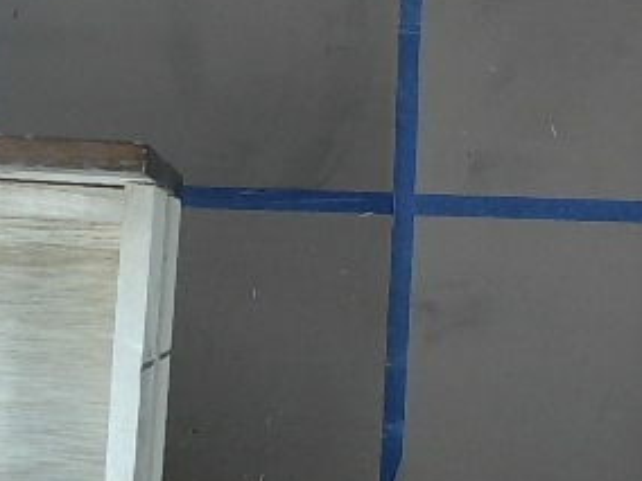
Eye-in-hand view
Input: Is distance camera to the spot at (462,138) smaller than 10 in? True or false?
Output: false
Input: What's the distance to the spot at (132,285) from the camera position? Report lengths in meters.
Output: 0.314 m
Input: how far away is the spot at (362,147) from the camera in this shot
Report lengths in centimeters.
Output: 47.1 cm
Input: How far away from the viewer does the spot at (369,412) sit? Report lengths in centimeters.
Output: 47.9 cm
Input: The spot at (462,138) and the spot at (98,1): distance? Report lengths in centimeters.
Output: 17.3 cm
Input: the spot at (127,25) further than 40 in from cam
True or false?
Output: false
